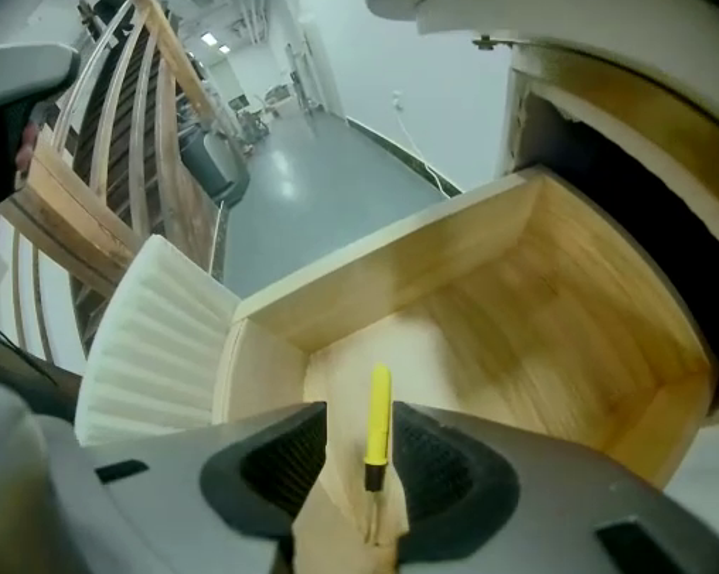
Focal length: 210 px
The yellow-handled screwdriver located at (375,422) from the surface at (286,259), distance?
approximately 102.1 cm
What distance is the yellow-handled screwdriver located at (375,422) from the camera at?
approximately 15.8 cm
From where the camera stands, is the surface at (404,190) or the surface at (370,378) closer?
the surface at (370,378)
Could you estimate how far the surface at (286,259) is from the camera?
approximately 106.7 cm
Need depth of the surface at (513,348) from the camera.
approximately 16.4 cm
Report the depth value at the surface at (276,300).
approximately 13.6 cm
what is distance of the surface at (258,164) to the camera
approximately 195.5 cm
